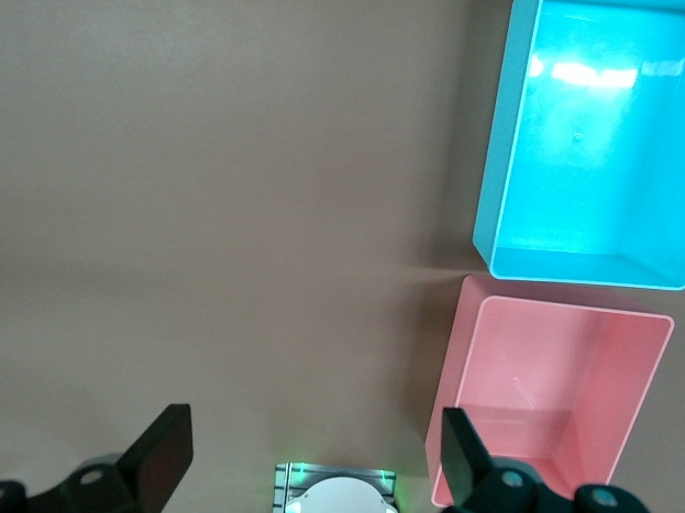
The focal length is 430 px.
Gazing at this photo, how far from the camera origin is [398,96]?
0.490m

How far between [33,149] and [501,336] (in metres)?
0.634

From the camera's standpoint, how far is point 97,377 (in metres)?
0.592

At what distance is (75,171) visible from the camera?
1.665ft

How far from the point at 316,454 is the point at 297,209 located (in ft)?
1.233

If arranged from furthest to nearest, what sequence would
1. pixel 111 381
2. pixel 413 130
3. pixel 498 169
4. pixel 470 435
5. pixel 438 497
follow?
pixel 111 381, pixel 438 497, pixel 413 130, pixel 498 169, pixel 470 435

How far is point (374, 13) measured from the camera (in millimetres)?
464

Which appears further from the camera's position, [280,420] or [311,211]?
[280,420]

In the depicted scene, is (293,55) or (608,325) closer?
(293,55)

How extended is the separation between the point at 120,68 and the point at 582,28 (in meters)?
0.521

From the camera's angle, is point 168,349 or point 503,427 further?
point 503,427

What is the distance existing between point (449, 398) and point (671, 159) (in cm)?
39.7

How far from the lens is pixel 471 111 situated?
497 mm

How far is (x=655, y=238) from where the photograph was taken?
20.13 inches

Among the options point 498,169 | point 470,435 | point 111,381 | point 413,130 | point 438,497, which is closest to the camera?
point 470,435

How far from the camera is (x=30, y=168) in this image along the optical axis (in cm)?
50.5

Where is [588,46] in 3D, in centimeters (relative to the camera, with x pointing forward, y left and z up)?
(48.1, -28.3, 24.1)

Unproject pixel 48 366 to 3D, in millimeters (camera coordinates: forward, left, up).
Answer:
(585, 404, -151)

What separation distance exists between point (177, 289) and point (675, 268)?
1.984 ft

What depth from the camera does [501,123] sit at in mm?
466

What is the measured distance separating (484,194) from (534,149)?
3.42 inches

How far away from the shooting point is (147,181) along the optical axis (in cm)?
51.3

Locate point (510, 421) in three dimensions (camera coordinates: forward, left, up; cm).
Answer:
(62.7, -25.2, -24.7)
